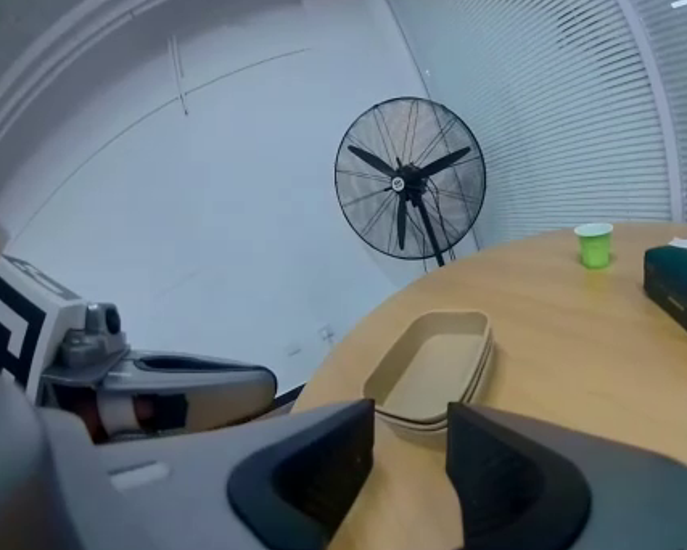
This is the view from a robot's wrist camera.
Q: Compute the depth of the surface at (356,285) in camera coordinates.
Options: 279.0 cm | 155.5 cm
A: 155.5 cm
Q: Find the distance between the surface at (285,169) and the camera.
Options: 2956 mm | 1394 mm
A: 1394 mm
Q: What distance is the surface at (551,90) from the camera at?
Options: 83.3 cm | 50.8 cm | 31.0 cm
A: 50.8 cm
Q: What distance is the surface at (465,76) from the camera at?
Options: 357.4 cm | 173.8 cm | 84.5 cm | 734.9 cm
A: 84.5 cm
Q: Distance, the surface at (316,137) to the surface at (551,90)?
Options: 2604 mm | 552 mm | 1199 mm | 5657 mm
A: 1199 mm
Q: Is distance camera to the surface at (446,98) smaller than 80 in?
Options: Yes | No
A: Yes
